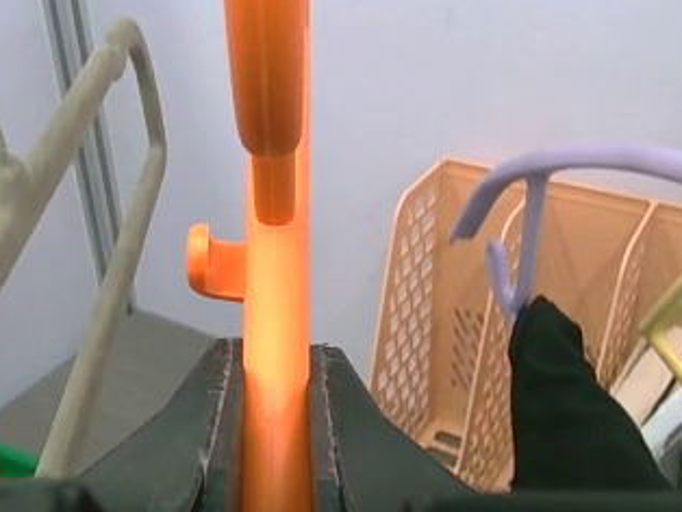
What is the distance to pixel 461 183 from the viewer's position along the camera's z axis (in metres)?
0.671

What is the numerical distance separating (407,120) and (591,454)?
0.459 metres

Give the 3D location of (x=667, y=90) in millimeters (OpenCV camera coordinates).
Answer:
(214, -109, 570)

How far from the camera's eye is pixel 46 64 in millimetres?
817

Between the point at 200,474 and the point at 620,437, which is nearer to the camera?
the point at 200,474

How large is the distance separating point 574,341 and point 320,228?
514 millimetres

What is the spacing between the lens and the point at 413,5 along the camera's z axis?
0.629 m

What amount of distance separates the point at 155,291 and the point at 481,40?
503 millimetres

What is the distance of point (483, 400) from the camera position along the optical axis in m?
0.699

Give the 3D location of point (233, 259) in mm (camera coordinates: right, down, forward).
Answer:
(-17, 1, 137)

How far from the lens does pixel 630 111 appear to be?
0.590 m

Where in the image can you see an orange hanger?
(257,9)

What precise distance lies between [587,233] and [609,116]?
8.9cm

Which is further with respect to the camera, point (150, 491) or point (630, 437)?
point (630, 437)

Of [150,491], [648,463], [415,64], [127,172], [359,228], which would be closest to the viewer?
[150,491]

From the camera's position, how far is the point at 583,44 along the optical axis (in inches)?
22.93

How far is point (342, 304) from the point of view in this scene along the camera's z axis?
82.2 cm

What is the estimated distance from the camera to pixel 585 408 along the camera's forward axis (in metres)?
0.264
